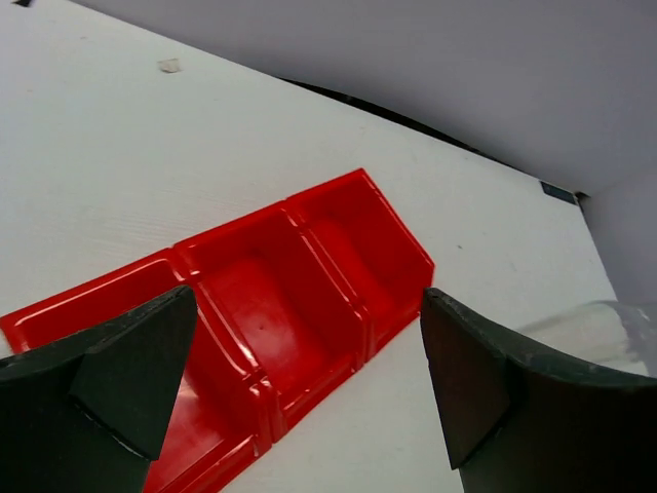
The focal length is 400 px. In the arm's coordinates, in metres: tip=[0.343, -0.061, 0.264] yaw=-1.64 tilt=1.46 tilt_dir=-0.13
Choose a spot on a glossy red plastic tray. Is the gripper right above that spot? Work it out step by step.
Glossy red plastic tray: at (306, 282)
Where the gripper would land: (178, 410)
Offset right in the picture ≈ 0.092 m
Offset up in the picture ≈ 0.121 m
Picture right, in the arm's axes = (cos(yaw), sin(yaw)) = (cos(-1.64), sin(-1.64)) = (-0.069, -0.998)
Picture up, in the arm's axes = (-sin(yaw), cos(yaw)) = (0.998, -0.069)
Move = offset right * picture right + offset up * picture up = 0.092 * (-0.069, -0.998) + 0.121 * (0.998, -0.069) = (0.114, -0.100) m
Target = tip + move = (0.343, -0.061) + (0.114, -0.100) = (0.457, -0.161) m
Distance to move = sqrt(0.114^2 + (-0.100)^2) = 0.152 m
Lined up (within 0.02 m)? 0.152 >= 0.02, so no
